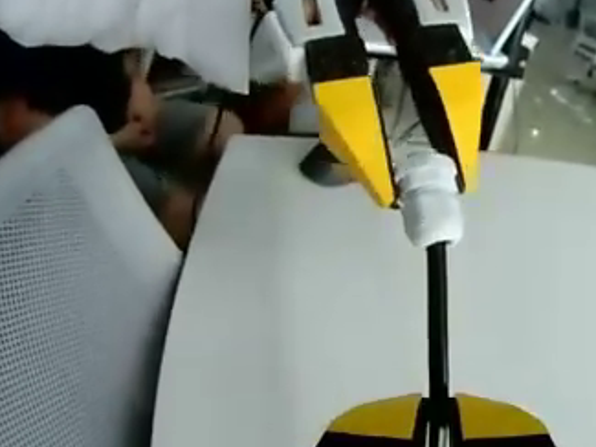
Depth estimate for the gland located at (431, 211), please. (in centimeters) 11.4 centimeters
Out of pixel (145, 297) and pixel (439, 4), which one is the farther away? Pixel (145, 297)
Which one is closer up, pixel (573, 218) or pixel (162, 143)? Pixel (573, 218)
